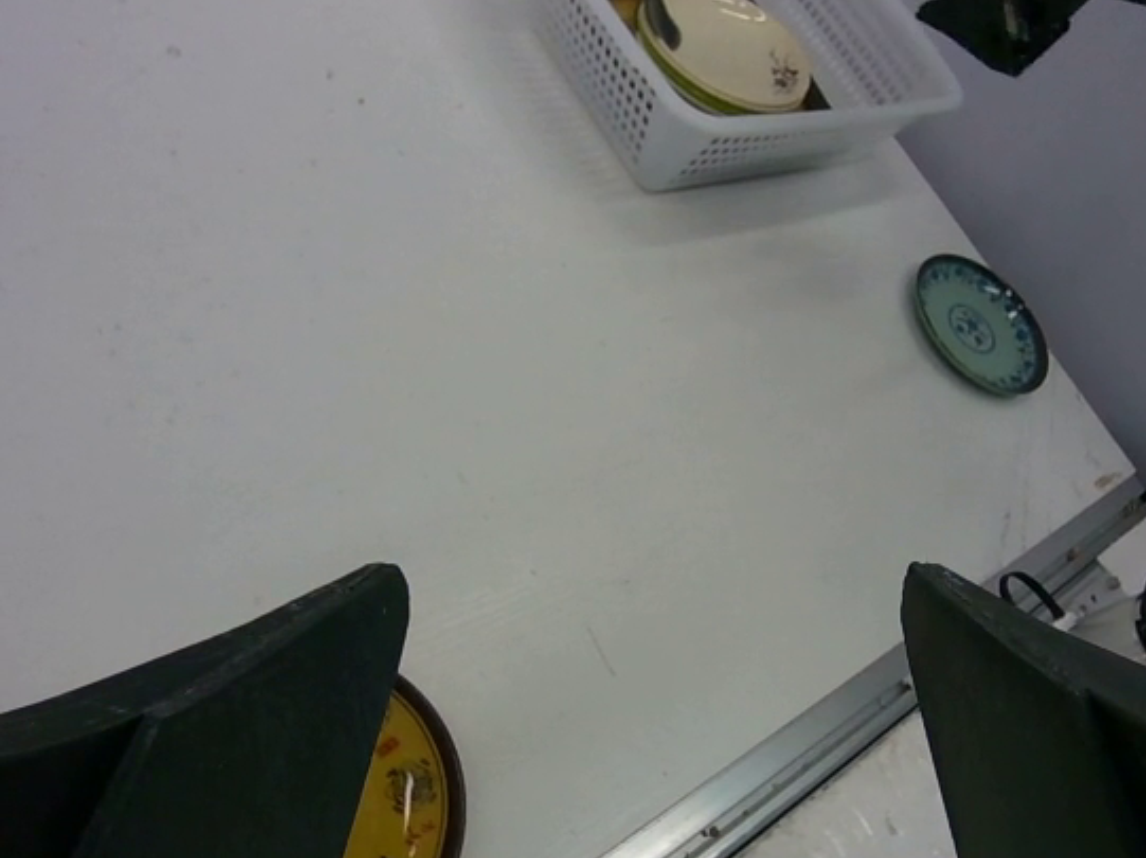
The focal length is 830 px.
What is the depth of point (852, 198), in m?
0.744
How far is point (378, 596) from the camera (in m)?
0.136
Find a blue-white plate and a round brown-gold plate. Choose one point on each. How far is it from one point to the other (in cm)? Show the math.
Blue-white plate: pixel (977, 320), depth ≈ 74.6 cm
Round brown-gold plate: pixel (403, 854), depth ≈ 35.7 cm
Gap in the image plane ≈ 49.8 cm
Depth gap = 74.6 − 35.7 = 38.9 cm
Straight-line distance = √(gap in the image plane² + depth gap²) = √(49.8² + 38.9²) = 63.2 cm
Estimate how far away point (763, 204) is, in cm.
68.2
